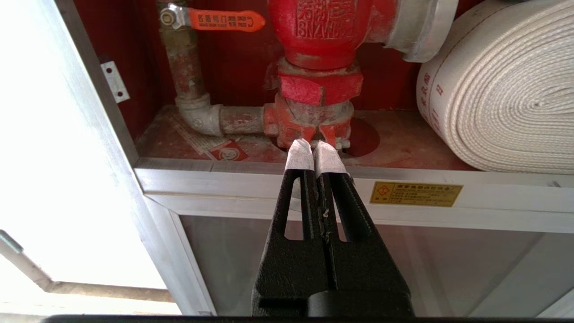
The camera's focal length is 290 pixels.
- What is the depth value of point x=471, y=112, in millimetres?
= 300
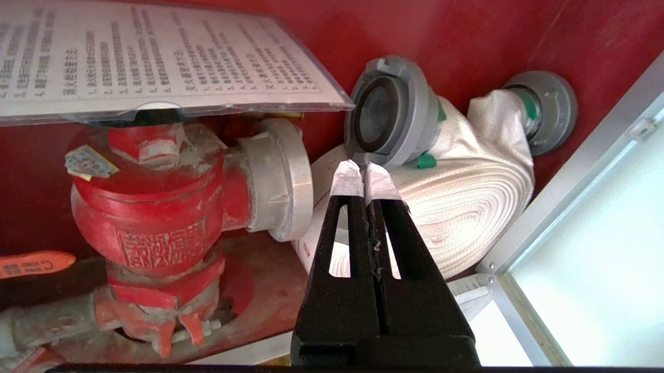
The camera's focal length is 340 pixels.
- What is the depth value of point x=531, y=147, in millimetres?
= 425
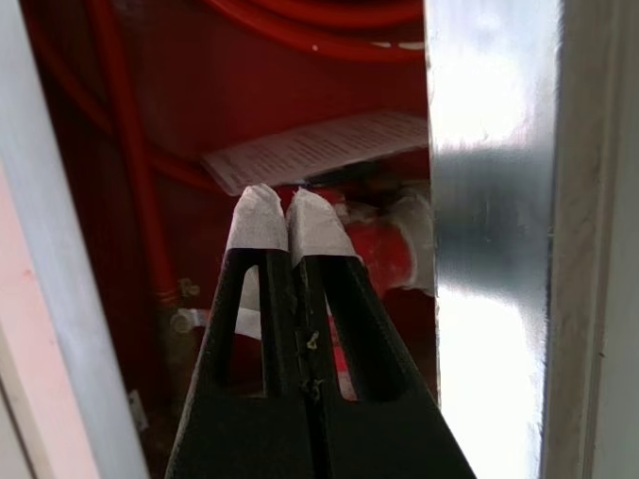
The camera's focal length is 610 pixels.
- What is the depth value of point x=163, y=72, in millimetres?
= 541
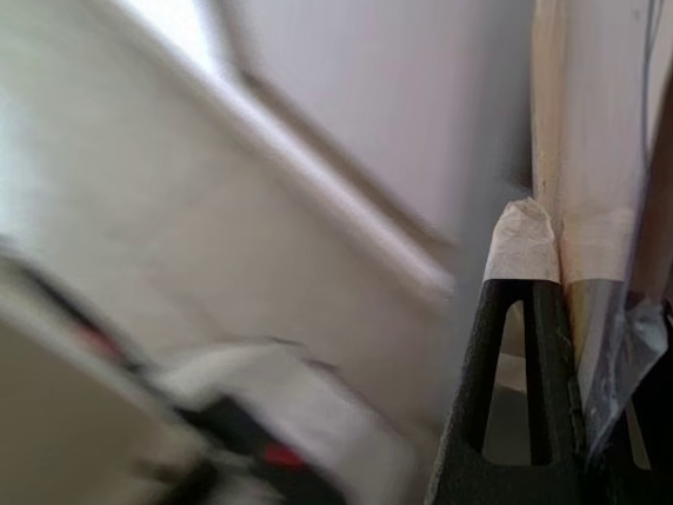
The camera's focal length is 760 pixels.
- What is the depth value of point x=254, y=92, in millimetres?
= 1402
